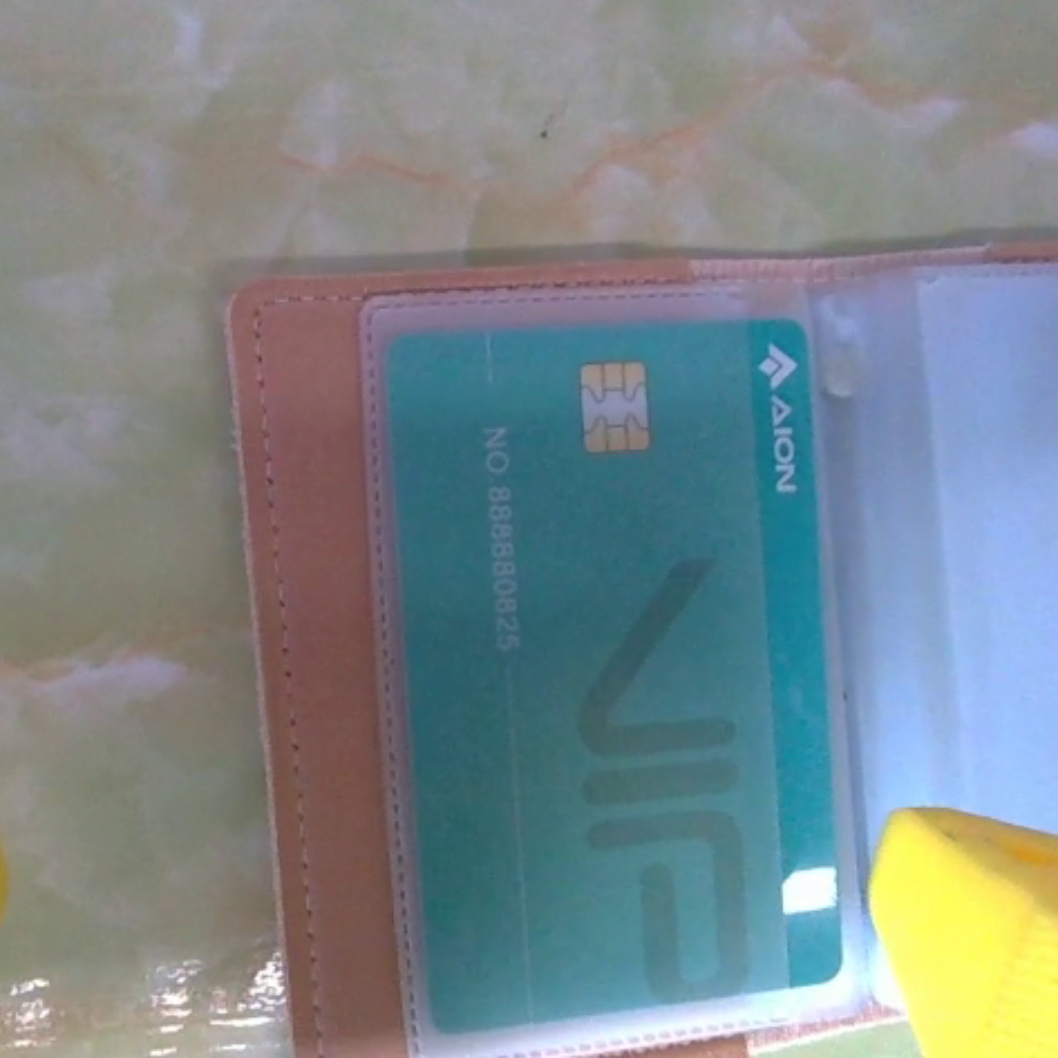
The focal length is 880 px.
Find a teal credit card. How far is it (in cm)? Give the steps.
Pixel: (611, 634)
Edges: (592, 326), (630, 1010)
Apparent size = √((630 - 592)² + (1010 - 326)²) = 685 px
Actual size ≈ 8.7 cm
Depth = focal length · actual size / apparent size = 880 · 8.7 / 685 = 11.2 cm
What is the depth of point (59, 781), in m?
0.109
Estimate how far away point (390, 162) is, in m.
0.115
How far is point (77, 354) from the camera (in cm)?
11.0
